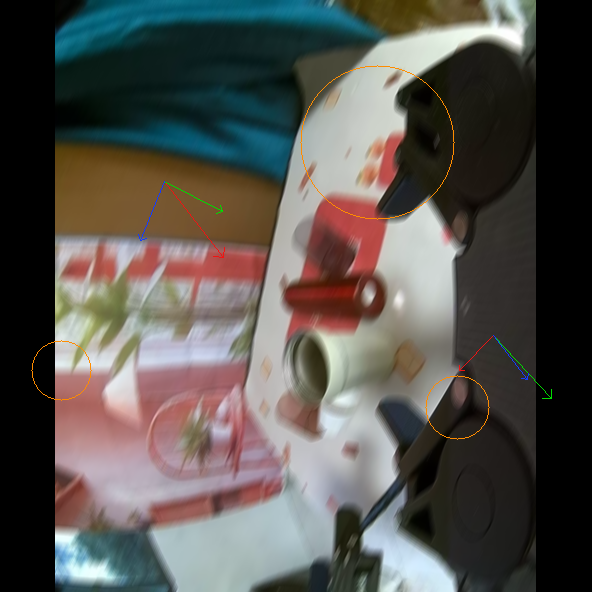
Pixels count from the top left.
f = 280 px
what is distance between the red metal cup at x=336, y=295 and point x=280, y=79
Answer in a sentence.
Taking depth into account, the red metal cup at x=336, y=295 and point x=280, y=79 are 0.511 m apart.
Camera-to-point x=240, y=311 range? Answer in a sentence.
Measured from the camera, point x=240, y=311 is 0.896 m away.
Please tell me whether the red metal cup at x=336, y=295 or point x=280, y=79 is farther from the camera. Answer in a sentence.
Of the red metal cup at x=336, y=295 and point x=280, y=79, the one with the larger depth is point x=280, y=79.
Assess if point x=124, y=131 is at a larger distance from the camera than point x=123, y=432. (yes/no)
No
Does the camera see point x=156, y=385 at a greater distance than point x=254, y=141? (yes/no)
Yes
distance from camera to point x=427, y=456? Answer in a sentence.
In this image, the depth of point x=427, y=456 is roughly 0.068 m.
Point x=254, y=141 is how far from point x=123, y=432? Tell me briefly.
Straight-line distance, point x=123, y=432 to point x=254, y=141: 0.958 m.
